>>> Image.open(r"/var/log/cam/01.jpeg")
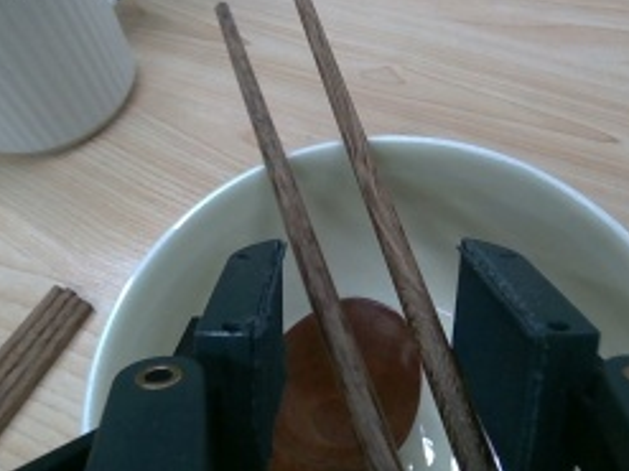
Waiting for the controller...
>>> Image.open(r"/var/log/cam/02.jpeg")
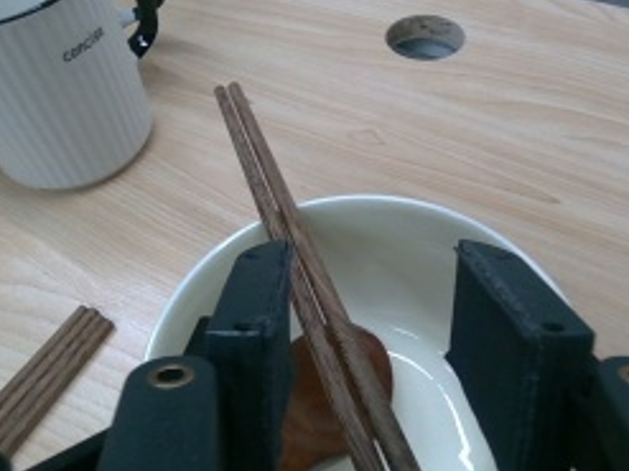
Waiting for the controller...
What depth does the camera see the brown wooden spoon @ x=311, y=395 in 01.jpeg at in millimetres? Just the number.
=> 136
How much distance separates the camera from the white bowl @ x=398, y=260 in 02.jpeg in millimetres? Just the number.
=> 190
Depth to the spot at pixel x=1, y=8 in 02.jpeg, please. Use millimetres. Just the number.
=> 276
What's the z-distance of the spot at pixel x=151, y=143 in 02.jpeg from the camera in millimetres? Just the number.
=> 309
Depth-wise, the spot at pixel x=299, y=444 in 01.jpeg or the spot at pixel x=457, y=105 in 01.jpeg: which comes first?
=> spot at pixel x=299, y=444 in 01.jpeg
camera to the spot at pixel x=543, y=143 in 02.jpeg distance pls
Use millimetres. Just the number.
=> 285
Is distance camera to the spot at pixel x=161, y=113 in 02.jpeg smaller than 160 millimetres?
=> no
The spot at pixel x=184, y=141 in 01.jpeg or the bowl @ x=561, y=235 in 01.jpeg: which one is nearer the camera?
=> bowl @ x=561, y=235 in 01.jpeg
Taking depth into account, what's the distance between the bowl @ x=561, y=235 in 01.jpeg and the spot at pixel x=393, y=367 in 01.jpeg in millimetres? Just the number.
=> 57
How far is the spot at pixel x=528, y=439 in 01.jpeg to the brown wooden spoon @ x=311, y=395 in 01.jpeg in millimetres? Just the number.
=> 70
